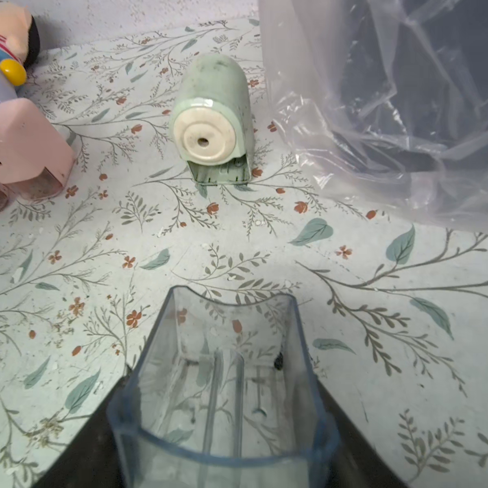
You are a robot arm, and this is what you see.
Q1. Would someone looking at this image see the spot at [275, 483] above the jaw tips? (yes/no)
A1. no

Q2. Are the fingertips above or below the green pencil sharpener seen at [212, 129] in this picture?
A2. below

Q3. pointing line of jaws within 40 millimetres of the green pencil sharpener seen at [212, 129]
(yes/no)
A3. no

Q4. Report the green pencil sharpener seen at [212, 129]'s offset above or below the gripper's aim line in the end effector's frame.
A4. up: 66 millimetres

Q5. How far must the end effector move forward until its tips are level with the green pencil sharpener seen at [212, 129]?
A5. 145 millimetres

